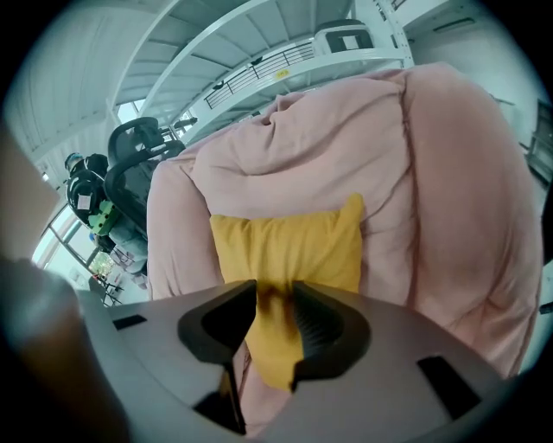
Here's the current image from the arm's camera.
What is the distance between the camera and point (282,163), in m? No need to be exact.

0.15 meters

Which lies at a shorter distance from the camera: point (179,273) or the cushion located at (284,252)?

the cushion located at (284,252)

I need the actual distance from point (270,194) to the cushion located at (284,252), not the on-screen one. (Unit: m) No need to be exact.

0.09 meters

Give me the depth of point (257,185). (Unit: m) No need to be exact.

0.17 meters

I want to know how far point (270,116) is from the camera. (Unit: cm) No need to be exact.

17 centimeters

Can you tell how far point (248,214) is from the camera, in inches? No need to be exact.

7 inches

